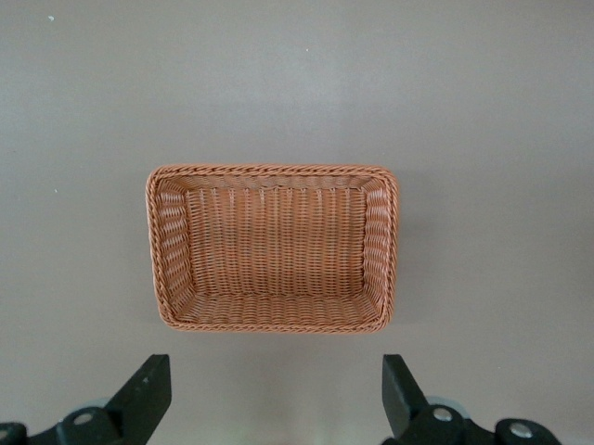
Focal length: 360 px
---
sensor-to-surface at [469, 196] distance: 0.538 m.
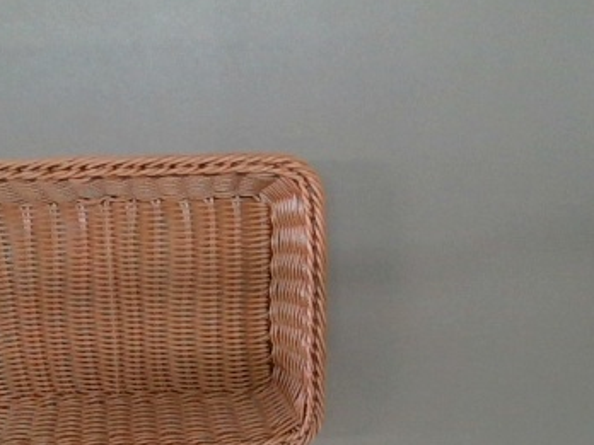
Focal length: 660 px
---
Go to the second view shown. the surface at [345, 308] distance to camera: 0.581 m.
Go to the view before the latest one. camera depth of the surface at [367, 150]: 0.527 m.
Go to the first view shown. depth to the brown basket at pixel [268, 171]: 0.476 m.
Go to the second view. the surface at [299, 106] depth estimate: 0.551 m.
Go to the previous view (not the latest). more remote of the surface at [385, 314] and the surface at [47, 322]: The surface at [47, 322].
